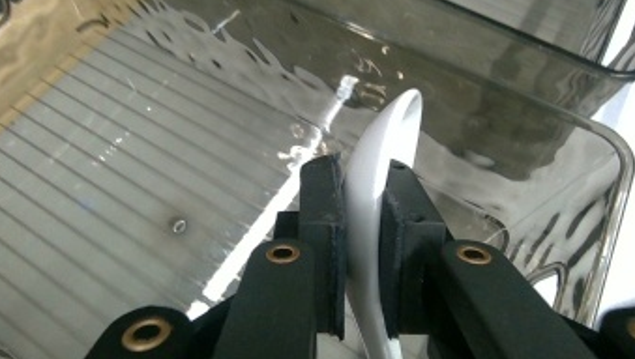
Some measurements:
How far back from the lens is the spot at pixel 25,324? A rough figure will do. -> ~16 centimeters
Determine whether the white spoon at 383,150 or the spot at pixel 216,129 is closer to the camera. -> the white spoon at 383,150
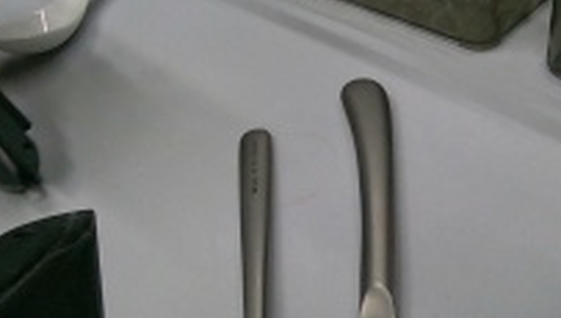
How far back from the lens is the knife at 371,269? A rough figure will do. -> ~19 centimeters
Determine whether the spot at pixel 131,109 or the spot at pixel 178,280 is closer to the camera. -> the spot at pixel 178,280
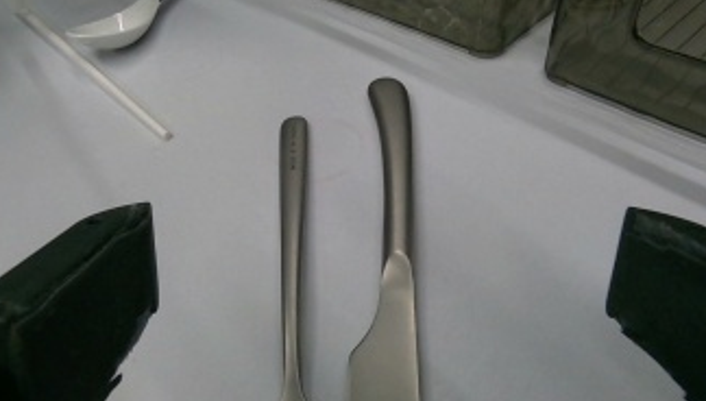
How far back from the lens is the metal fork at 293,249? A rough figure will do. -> ~18 centimeters
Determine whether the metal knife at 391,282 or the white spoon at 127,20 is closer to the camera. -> the metal knife
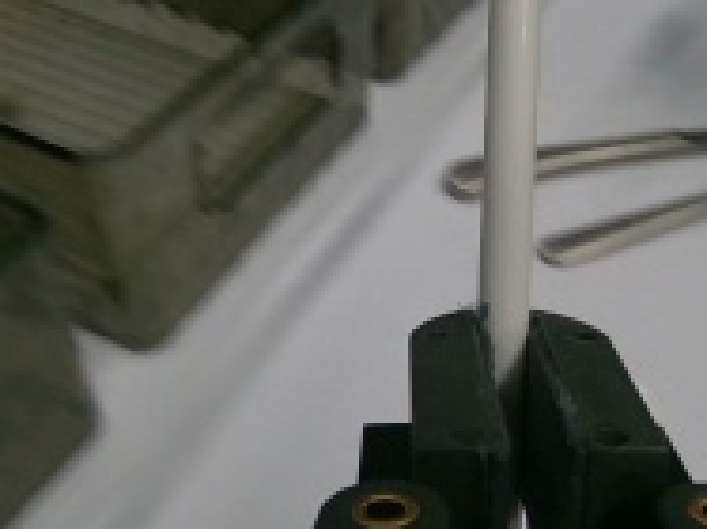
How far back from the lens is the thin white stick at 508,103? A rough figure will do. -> ~12 centimeters
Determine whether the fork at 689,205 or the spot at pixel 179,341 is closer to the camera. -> the spot at pixel 179,341
